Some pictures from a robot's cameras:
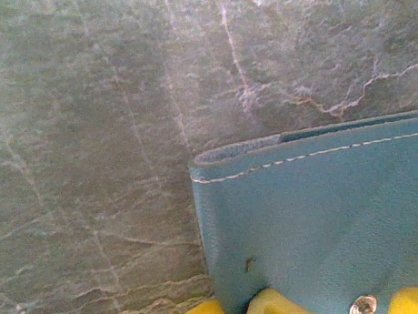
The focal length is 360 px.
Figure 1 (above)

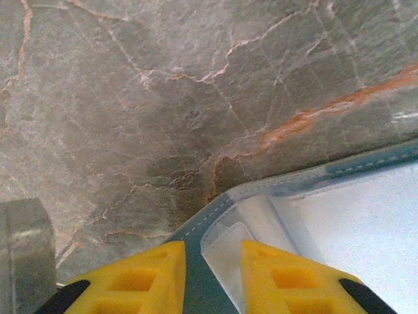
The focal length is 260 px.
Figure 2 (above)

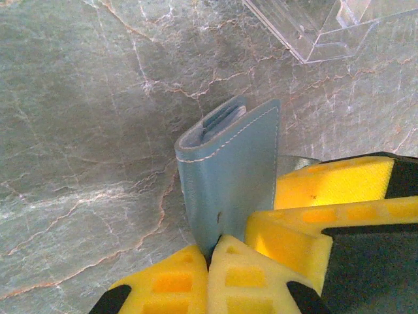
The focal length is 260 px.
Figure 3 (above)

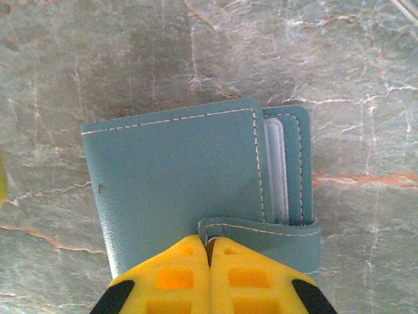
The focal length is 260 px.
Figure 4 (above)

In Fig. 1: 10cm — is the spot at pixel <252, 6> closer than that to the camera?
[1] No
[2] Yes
2
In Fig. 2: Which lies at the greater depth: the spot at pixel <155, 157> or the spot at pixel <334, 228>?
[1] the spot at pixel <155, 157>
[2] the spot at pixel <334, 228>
1
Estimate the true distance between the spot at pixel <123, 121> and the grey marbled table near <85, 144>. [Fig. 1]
0.9cm
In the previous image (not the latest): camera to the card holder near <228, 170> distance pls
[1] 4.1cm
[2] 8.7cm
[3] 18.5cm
2
